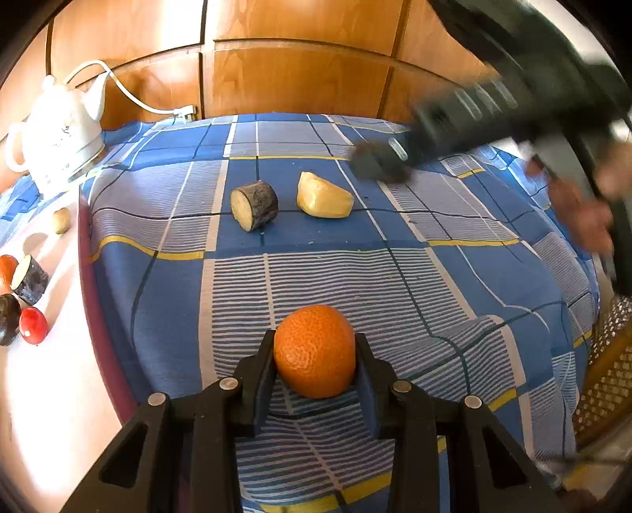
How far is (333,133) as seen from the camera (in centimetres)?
34.1

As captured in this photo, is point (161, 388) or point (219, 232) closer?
point (161, 388)

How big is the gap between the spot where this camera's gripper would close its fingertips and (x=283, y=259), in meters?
0.059

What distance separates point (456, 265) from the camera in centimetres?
18.4

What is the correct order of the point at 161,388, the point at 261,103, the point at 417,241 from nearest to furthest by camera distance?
the point at 161,388 → the point at 417,241 → the point at 261,103

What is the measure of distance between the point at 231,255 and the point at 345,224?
0.094 meters

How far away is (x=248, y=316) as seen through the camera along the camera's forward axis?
0.130 m

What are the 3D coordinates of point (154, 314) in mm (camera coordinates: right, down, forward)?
(-89, 22, 114)

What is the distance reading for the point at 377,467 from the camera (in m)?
0.080

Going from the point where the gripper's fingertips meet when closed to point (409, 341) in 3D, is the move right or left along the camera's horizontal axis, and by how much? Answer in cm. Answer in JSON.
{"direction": "right", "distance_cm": 5.7}

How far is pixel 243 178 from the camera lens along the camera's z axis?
0.224 metres

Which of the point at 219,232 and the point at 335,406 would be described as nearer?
the point at 335,406

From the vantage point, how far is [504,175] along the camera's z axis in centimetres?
42.8

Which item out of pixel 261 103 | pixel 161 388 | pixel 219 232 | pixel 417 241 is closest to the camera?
pixel 161 388

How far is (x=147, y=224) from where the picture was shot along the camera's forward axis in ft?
0.520

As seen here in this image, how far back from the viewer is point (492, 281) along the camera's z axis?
175mm

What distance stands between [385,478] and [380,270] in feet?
0.434

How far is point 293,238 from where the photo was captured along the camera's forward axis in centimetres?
17.7

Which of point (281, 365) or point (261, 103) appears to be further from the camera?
point (261, 103)

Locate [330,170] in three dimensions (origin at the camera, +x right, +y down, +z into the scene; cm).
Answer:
(1.8, -11.9, 25.7)

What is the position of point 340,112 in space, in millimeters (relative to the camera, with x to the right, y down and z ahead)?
(59, -357, 444)

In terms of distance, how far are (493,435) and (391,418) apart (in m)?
0.035

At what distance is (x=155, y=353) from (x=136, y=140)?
41.0 centimetres

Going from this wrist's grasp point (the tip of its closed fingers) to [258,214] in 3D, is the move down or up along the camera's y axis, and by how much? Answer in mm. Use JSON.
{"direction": "up", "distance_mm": 77}

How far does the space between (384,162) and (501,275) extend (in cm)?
16.8

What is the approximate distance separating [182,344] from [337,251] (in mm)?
120

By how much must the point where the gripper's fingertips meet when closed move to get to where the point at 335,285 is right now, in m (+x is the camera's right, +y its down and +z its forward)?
(0.014, -0.029, 0.023)
